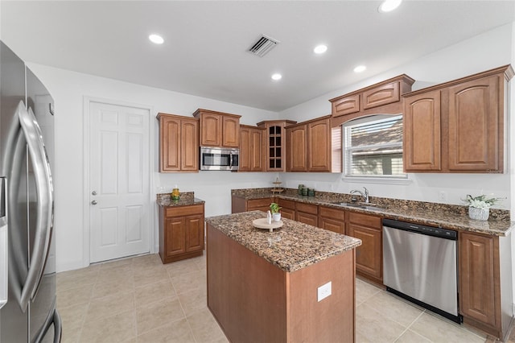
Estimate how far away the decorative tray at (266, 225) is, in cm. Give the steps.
Opposite edges: (252, 222), (282, 226)
True size ≈ 26.3 cm
Apparent size = √((282 − 252)² + (226 − 222)²) = 30 px
Focal length ≈ 210 px
Distance from the camera = focal length × true size ÷ apparent size = 210 × 26.3 ÷ 30 = 184.1 cm
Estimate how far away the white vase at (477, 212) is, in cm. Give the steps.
Opposite edges: (468, 212), (489, 214)
True size ≈ 22.0 cm
Apparent size = √((489 − 468)² + (214 − 212)²) = 21 px
Distance from the camera = focal length × true size ÷ apparent size = 210 × 22.0 ÷ 21 = 220.0 cm
